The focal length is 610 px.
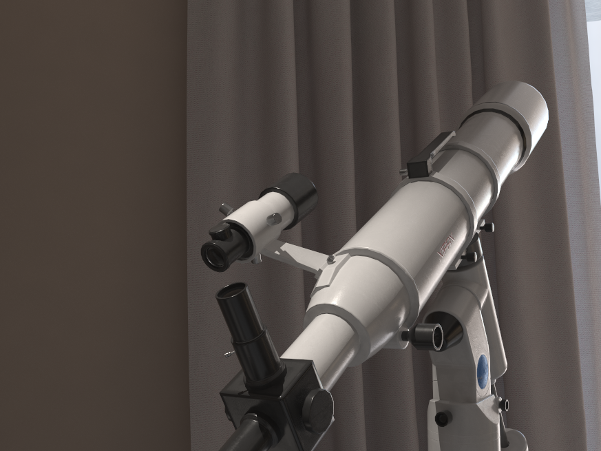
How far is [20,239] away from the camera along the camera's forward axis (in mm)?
1304

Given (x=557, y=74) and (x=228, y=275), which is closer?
(x=228, y=275)

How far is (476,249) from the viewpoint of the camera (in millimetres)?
727

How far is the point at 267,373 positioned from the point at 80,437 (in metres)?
1.02

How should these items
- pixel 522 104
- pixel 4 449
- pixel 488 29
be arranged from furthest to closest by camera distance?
pixel 488 29
pixel 4 449
pixel 522 104

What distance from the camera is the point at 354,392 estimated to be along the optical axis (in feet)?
4.07

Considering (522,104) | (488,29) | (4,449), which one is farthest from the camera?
(488,29)

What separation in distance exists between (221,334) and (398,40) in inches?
32.1

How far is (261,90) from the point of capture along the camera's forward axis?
4.43 feet

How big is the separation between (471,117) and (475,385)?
40 centimetres

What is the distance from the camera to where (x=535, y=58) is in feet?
4.82

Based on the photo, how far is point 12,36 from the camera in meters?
1.34

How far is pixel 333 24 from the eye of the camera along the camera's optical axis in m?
1.35

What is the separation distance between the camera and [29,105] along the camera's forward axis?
133 cm

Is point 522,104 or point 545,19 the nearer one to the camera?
point 522,104

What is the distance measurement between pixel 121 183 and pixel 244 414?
3.31ft

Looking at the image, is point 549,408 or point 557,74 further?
point 557,74

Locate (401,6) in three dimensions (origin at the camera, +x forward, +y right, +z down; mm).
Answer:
(1481, 249, -542)

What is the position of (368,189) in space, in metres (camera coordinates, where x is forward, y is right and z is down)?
(1.36, 0.15, -0.08)

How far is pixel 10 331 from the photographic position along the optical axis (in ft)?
4.21

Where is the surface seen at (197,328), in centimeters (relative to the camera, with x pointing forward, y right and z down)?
(126, -21, 21)

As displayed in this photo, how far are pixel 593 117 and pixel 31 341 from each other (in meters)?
1.44

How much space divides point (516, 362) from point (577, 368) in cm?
16
